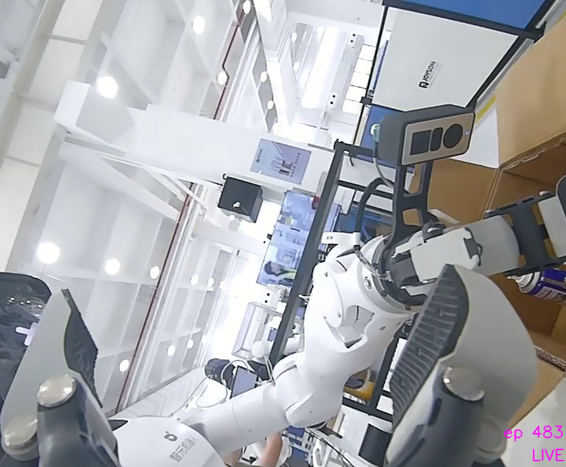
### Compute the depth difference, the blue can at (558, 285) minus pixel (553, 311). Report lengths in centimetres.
-8.1 centimeters.

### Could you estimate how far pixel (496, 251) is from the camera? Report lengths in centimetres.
25.1 centimeters.

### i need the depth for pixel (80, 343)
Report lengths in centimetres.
9.6 centimeters.

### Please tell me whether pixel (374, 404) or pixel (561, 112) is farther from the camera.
Pixel (374, 404).

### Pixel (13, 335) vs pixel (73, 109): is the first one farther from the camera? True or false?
False.

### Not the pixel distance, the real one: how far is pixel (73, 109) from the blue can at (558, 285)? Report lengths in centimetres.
366.1 centimeters.

